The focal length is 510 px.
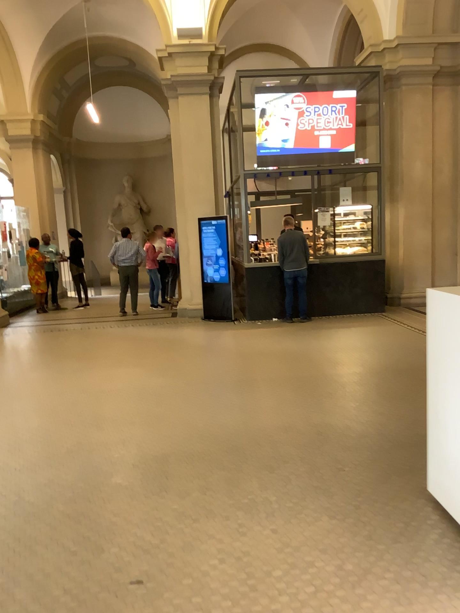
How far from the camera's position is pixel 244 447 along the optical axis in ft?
11.6

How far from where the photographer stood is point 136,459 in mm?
3428

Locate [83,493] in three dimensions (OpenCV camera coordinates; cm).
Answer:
(-87, 112, 302)

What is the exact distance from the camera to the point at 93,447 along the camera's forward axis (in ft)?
12.0

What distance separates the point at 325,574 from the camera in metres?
2.21

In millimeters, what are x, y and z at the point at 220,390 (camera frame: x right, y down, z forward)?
(-100, 812, 4832)

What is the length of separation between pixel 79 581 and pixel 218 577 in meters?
0.61

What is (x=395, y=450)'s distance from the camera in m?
3.39

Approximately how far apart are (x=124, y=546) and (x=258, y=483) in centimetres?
88

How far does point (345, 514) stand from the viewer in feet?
8.72

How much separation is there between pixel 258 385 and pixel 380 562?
8.85 feet

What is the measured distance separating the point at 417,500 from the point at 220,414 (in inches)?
71.4

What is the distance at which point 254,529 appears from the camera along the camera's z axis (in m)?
2.57

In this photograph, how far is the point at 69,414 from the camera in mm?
4371

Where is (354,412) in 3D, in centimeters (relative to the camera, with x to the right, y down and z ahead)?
(100, 86, 411)

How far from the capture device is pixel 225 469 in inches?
127
